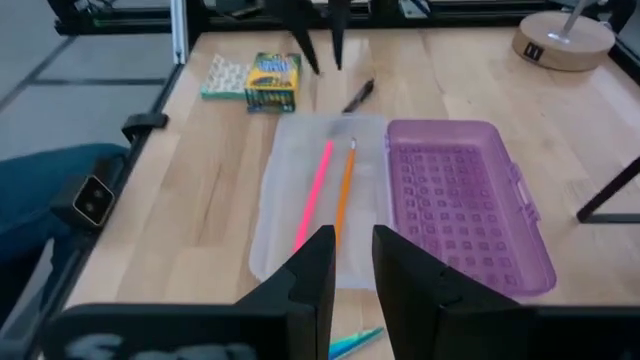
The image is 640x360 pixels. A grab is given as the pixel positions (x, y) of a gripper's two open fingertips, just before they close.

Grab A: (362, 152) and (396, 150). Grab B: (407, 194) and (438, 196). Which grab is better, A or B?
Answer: A

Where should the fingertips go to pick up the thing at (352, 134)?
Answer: [[261, 174], [288, 176]]

